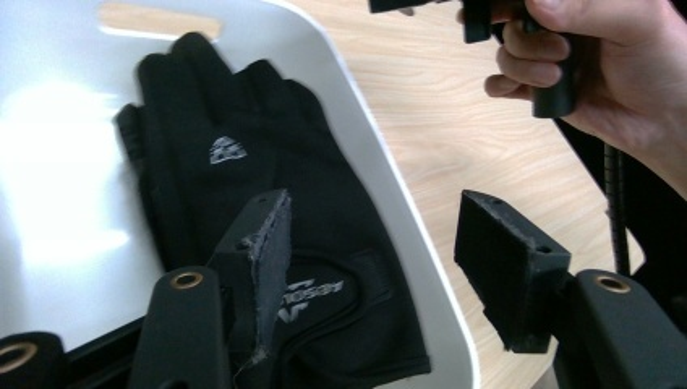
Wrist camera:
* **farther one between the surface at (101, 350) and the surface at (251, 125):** The surface at (251, 125)
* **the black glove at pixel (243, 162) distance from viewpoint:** 17 cm
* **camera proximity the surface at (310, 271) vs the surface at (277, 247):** The surface at (277, 247)
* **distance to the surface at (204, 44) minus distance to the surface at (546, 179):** -31 cm
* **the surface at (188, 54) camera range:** 21 cm
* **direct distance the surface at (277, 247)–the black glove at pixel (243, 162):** 9 cm
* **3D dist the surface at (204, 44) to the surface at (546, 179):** 50 cm
